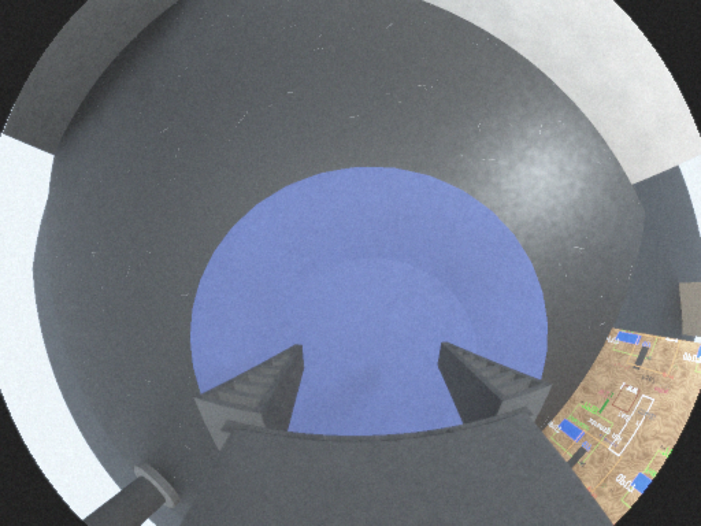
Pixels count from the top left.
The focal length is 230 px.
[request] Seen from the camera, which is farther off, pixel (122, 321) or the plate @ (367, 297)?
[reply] Pixel (122, 321).
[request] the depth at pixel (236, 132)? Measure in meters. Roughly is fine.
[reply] Approx. 0.16 meters.
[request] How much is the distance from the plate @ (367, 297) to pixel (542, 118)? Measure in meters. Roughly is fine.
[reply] Approx. 0.25 meters.
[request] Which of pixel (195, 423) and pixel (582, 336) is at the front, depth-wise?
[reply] Pixel (582, 336).
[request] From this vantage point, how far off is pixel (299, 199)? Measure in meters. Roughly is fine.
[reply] Approx. 0.14 meters.
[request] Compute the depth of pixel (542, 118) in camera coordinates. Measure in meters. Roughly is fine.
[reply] Approx. 0.14 meters.
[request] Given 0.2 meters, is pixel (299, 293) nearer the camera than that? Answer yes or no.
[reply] Yes.
